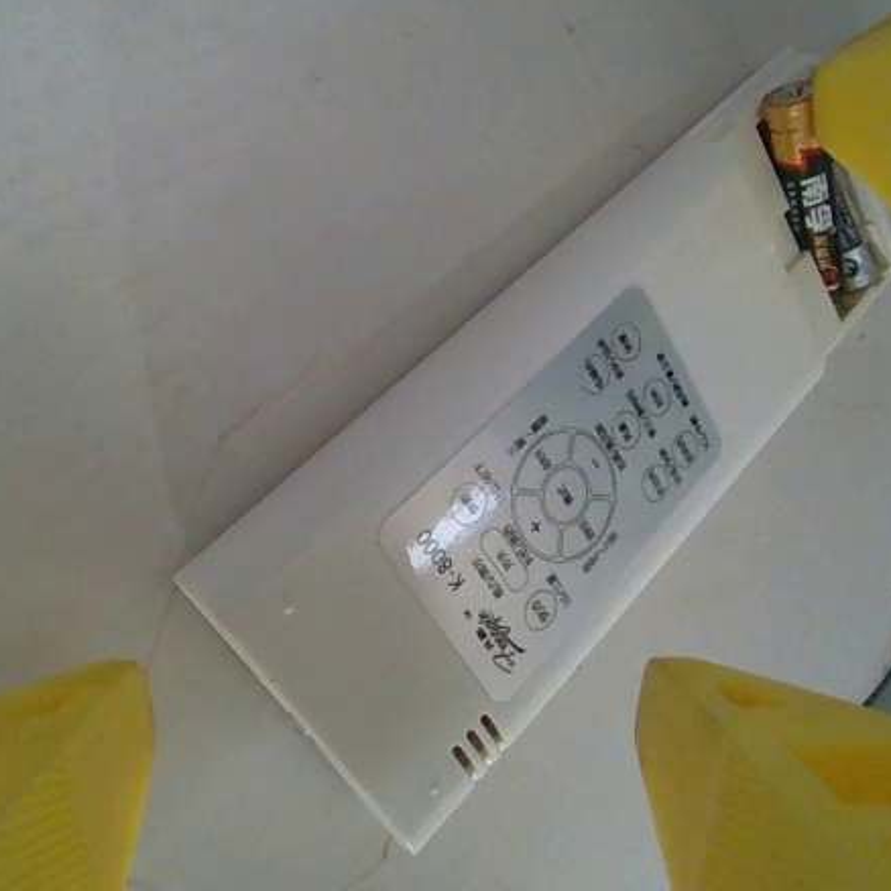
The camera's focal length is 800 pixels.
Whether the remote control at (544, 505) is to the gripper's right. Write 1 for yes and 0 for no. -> 1
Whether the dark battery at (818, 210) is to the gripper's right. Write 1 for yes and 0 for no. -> 1
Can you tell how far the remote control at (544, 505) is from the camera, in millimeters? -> About 119 millimetres.
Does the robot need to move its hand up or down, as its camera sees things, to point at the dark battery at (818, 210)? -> Up.
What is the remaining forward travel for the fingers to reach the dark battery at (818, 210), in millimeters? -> About 84 millimetres.
